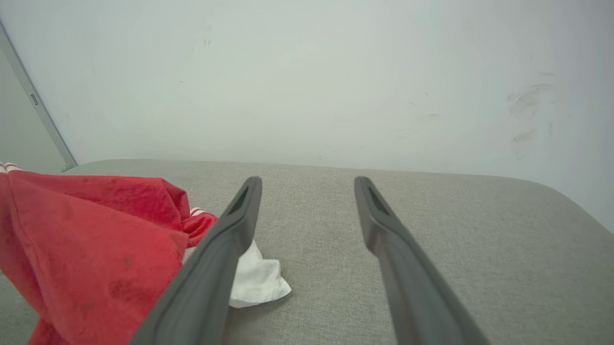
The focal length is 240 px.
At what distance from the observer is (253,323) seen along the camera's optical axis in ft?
0.709

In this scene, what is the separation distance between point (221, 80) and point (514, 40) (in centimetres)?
64.9

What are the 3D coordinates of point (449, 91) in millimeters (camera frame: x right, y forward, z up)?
(315, 509, 173)

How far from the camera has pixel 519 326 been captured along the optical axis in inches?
7.85

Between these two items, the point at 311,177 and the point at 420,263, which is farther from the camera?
the point at 311,177

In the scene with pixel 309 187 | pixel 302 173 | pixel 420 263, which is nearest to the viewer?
pixel 420 263

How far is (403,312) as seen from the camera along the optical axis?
0.202 feet

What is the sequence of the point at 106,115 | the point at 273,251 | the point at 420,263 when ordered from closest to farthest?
the point at 420,263 → the point at 273,251 → the point at 106,115

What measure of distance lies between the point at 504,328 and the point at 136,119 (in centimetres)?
92.2

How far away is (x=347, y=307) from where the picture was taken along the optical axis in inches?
8.80

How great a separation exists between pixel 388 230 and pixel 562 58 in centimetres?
65.3

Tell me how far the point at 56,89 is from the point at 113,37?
1.117 feet

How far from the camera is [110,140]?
0.780m

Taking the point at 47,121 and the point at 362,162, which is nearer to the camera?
the point at 362,162

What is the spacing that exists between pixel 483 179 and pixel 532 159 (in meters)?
0.241

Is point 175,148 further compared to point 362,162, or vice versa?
point 175,148

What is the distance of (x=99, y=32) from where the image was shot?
0.605 metres

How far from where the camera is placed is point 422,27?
1.524 feet

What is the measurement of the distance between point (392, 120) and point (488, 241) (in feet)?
1.141

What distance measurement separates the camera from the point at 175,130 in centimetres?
70.2

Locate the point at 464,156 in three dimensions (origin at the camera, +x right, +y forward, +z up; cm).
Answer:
(38.8, 56.6, 3.3)

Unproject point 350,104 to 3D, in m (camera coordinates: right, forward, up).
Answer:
(0.108, 0.563, 0.159)

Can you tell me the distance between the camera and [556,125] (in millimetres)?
492
